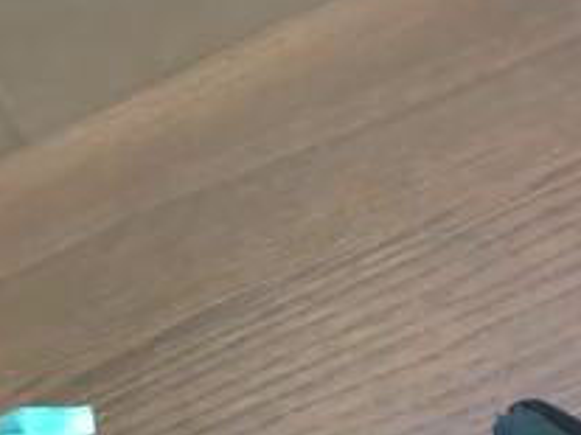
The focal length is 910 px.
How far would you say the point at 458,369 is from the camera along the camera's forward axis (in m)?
0.344

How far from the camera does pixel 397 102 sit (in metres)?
0.490

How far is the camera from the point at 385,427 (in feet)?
1.102

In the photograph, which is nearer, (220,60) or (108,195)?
(108,195)

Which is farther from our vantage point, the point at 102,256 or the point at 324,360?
the point at 102,256

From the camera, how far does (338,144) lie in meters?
0.480

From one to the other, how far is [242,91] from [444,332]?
25.3 centimetres

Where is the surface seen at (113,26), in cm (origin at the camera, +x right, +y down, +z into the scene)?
(-11.7, -12.8, 60.1)

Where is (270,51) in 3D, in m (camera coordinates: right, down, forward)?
(-0.013, -0.106, 0.595)

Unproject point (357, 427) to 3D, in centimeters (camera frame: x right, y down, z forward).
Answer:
(2.1, 7.2, 34.0)

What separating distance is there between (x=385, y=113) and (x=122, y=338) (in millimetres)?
177

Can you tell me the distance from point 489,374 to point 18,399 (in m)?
0.207

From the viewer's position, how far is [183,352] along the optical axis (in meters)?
0.402

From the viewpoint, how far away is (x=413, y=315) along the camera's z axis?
1.218 feet

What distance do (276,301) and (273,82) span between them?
193 mm

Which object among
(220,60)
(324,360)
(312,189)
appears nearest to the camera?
(324,360)

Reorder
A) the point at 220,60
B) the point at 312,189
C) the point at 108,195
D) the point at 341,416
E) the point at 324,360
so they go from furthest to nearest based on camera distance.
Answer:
the point at 220,60 > the point at 108,195 > the point at 312,189 > the point at 324,360 > the point at 341,416

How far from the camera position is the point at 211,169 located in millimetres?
511

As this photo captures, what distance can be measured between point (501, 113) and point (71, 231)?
0.772 ft

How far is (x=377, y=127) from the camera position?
1.577 ft

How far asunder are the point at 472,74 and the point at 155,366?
0.709ft

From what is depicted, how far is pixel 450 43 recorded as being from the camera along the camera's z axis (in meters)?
0.516

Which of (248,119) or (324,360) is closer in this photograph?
(324,360)
